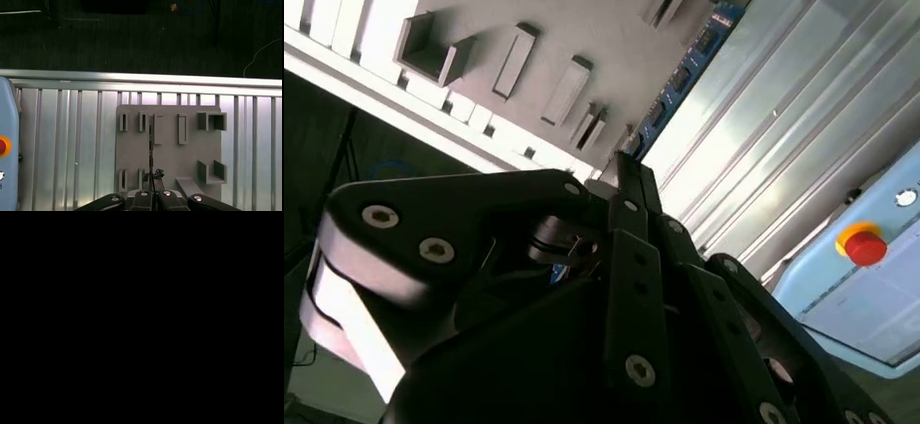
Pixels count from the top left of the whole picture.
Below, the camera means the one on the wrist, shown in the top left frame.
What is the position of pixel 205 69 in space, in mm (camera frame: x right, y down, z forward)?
(446, -261, 1185)

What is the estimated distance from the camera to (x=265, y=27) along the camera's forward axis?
1.231 m

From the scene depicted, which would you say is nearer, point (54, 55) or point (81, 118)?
point (81, 118)

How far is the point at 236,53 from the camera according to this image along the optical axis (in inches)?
47.47

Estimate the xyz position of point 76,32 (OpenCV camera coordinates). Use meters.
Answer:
(-0.427, -0.506, 1.157)

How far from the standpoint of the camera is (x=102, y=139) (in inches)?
13.53

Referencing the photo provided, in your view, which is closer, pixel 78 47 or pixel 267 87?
pixel 267 87

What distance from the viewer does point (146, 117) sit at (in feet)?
1.047

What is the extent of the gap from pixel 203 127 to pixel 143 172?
0.139m

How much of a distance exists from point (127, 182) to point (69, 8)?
4.085ft

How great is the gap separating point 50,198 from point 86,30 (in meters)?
1.091

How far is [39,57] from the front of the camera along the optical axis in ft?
3.754

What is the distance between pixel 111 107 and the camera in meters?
0.347

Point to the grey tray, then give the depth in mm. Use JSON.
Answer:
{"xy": [185, 163], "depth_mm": 341}

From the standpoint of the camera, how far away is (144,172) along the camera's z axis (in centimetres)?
32.8

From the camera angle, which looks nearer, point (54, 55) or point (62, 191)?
point (62, 191)

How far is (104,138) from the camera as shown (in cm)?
34.4

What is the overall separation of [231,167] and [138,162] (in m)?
0.191
